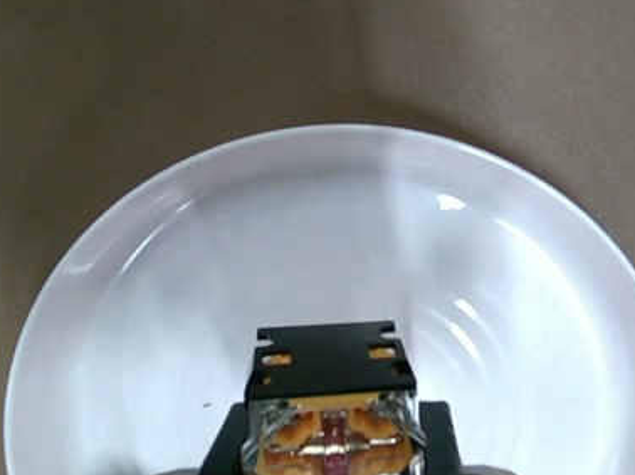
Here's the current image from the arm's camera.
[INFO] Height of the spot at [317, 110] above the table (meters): 0.00
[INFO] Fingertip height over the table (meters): 0.03
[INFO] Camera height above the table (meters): 0.18
